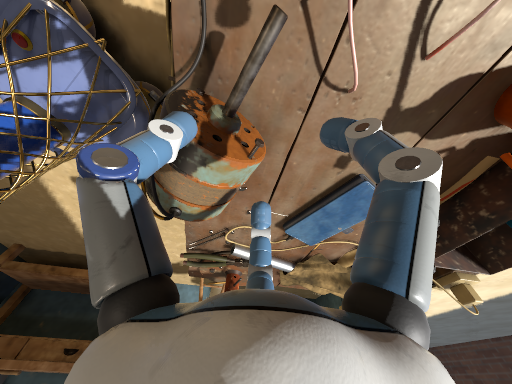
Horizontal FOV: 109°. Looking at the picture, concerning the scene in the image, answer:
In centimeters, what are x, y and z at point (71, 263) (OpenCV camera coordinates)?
(-212.9, 82.5, 211.9)

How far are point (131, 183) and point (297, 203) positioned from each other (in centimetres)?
28.8

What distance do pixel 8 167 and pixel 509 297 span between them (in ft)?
15.431

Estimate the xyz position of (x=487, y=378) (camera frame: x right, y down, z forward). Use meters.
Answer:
(5.138, 4.139, 4.074)

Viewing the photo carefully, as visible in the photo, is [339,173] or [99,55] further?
[99,55]

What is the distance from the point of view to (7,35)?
0.484 meters

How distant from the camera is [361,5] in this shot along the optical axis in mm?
156

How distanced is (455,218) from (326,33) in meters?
0.337

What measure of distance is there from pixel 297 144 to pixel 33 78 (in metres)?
0.879

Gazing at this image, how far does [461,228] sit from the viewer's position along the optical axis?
0.282m

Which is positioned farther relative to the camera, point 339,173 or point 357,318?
point 339,173

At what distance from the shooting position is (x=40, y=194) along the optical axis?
1.331m

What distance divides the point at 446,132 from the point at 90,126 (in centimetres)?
98.3

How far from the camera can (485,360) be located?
4.151m

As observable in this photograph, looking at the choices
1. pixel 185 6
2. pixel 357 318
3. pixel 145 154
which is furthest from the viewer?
pixel 185 6

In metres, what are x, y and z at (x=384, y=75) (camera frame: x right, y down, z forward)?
(0.133, -0.120, 0.190)

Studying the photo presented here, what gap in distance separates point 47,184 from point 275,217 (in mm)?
1727

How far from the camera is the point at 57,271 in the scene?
1767 mm

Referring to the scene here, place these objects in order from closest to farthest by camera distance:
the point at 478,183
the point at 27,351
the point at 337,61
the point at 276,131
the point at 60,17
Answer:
the point at 337,61
the point at 276,131
the point at 478,183
the point at 60,17
the point at 27,351

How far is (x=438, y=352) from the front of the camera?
16.406ft

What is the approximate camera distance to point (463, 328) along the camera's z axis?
3.605 meters

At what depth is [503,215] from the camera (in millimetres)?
241

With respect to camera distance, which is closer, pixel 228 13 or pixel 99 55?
pixel 228 13
